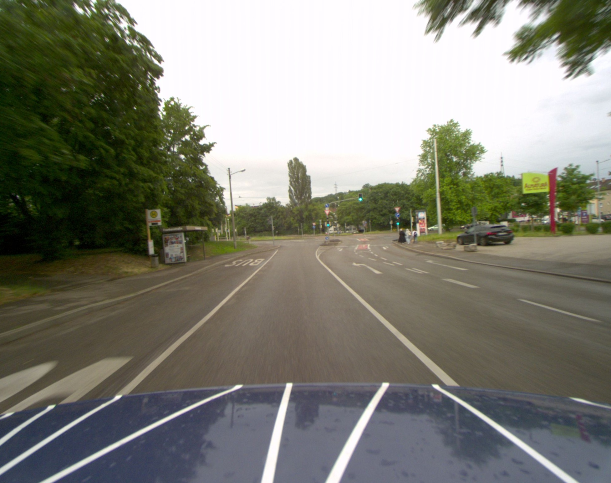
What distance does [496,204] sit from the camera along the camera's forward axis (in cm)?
7565

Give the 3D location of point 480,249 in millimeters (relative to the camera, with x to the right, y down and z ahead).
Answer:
(10674, 483, 18142)

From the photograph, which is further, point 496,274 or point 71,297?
point 496,274

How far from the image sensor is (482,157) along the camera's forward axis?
42.2m

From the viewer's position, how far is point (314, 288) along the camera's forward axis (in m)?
9.10

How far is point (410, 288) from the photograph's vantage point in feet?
28.0

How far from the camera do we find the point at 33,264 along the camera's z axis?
14.0 m

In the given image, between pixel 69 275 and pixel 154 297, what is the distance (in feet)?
25.3

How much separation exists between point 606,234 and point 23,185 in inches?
1283

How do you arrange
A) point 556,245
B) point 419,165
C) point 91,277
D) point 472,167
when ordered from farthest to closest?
1. point 419,165
2. point 472,167
3. point 556,245
4. point 91,277

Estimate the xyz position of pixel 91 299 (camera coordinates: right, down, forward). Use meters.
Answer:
(-6.63, 1.77, 8.41)

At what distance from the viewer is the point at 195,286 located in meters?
10.8

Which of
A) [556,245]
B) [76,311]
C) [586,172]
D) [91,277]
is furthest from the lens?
[586,172]

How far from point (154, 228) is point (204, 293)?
11.2 metres

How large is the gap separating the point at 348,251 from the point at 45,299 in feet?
65.8

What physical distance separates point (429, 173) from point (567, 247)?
1223 inches

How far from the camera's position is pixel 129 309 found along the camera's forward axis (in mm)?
7370

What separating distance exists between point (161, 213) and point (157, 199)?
171 centimetres

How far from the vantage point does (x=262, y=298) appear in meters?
8.05

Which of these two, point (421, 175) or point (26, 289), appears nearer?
point (26, 289)

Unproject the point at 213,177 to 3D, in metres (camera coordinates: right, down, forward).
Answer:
(-8.81, -6.06, 26.53)

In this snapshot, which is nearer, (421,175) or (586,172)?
(586,172)

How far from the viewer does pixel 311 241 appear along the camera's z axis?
4556 centimetres
